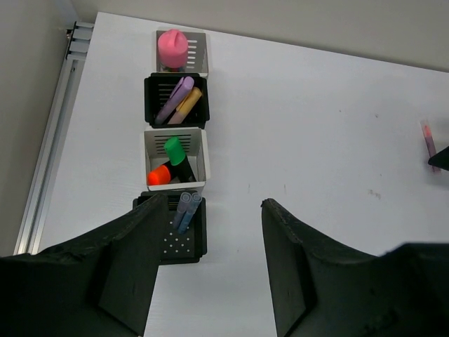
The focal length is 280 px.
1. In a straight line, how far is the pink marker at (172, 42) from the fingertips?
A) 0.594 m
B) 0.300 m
B
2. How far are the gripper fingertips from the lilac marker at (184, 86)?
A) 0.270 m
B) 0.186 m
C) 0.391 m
A
